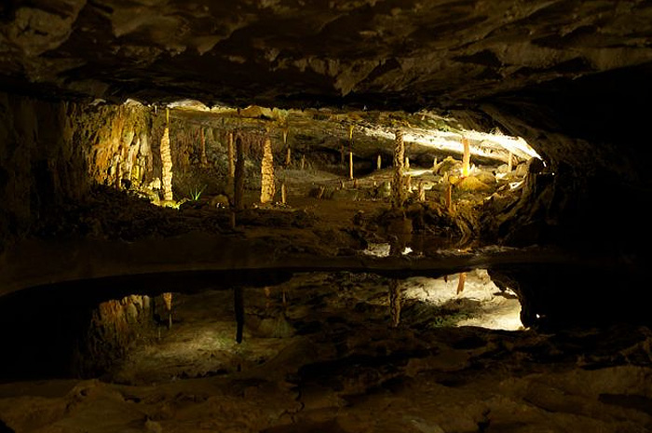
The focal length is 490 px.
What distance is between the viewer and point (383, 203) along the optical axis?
19.2 m

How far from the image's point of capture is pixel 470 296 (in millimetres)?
8211

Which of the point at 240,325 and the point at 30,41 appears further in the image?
the point at 240,325

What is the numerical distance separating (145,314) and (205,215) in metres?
6.04

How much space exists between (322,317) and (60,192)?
251 inches

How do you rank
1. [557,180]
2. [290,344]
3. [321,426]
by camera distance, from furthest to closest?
1. [557,180]
2. [290,344]
3. [321,426]

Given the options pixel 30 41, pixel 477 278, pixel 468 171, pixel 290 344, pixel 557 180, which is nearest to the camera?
pixel 30 41

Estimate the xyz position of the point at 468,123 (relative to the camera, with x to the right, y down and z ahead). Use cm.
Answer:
(332, -216, 1130)

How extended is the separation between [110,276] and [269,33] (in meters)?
6.41

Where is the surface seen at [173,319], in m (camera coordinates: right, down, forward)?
(-2.11, 1.44, 6.77)

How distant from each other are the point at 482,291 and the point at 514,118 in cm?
385

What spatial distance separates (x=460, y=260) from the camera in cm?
1060

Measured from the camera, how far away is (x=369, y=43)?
4.80m

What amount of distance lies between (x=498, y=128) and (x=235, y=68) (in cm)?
754

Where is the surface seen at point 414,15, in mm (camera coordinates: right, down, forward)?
(735, -1662, 4023)

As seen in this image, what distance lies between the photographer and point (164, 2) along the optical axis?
3.70 m

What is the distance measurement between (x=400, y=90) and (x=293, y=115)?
7733mm

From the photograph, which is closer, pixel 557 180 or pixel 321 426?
pixel 321 426

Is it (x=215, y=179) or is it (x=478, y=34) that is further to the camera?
(x=215, y=179)

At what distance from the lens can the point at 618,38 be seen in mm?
4867

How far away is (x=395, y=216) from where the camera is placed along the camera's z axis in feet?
50.2

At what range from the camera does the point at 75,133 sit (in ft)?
35.3

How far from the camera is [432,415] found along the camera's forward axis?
3.29m
